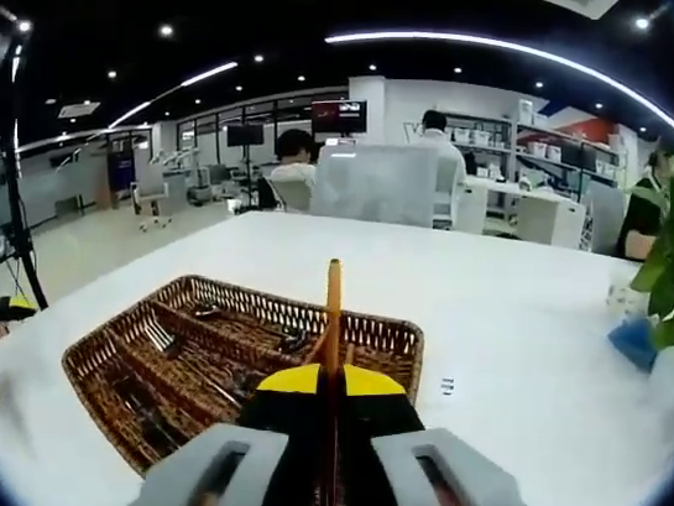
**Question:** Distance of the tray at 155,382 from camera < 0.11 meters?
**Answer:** No.

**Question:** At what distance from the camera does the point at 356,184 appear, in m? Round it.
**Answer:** 0.92 meters.

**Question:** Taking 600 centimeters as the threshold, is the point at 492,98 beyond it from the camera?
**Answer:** No.

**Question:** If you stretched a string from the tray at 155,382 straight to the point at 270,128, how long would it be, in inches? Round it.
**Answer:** 216 inches.

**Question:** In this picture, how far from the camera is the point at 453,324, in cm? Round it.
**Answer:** 34 centimeters.

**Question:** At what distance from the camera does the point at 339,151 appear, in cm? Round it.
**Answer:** 94 centimeters.

